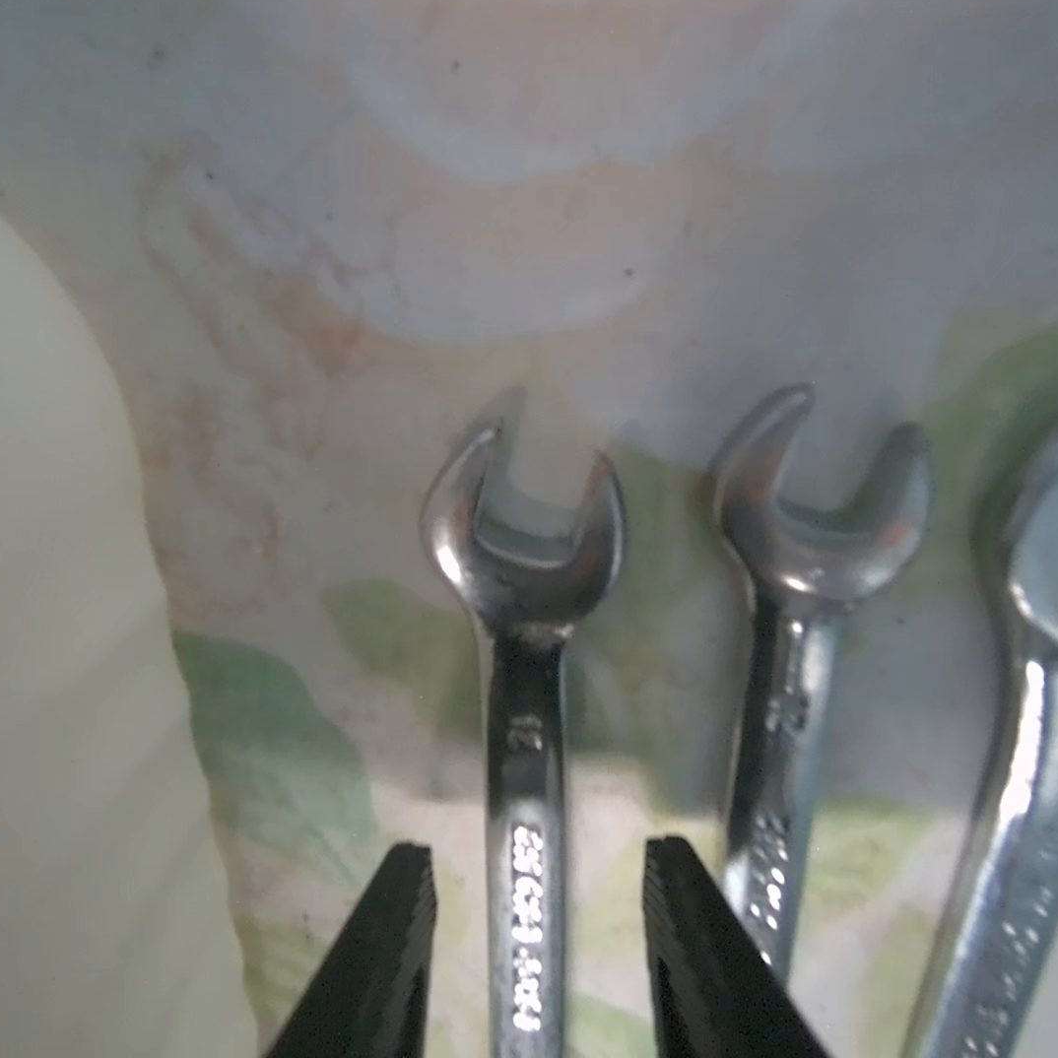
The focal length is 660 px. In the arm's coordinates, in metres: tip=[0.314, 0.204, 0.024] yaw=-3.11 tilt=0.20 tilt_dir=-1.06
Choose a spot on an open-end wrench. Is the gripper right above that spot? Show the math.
Open-end wrench: pixel (524, 695)
Spot straight below the gripper: (529, 811)
Error right in the image ≈ -0.001 m
Error up in the image ≈ 0.020 m
Image right, in the arm's axes = (cos(yaw), sin(yaw)) = (cos(-3.11), sin(-3.11)) = (-1.000, -0.032)
Image up, in the arm's axes = (-sin(yaw), cos(yaw)) = (0.032, -1.000)
Move = error right · image right + error up · image up = -0.001 · (-1.000, -0.032) + 0.020 · (0.032, -1.000) = (0.002, -0.020) m
Goal = tip + move = (0.314, 0.204) + (0.002, -0.020) = (0.316, 0.184) m
Length of the move = √(0.002² + (-0.020)²) = 0.02010 m
Lined up (within 0.02 m)? 0.02010 ≥ 0.02, so no
